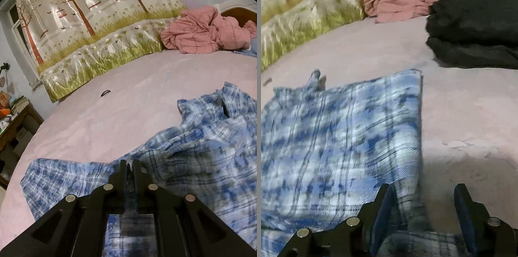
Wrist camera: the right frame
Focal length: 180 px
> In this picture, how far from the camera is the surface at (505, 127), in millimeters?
Its depth is about 155 mm.
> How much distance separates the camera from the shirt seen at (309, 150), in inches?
It's 8 in away.
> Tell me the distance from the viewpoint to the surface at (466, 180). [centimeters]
13 cm or so.
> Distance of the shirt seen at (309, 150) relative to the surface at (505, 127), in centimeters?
~22 cm
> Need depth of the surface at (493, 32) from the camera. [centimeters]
About 19 cm.
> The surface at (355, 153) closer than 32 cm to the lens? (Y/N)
Y
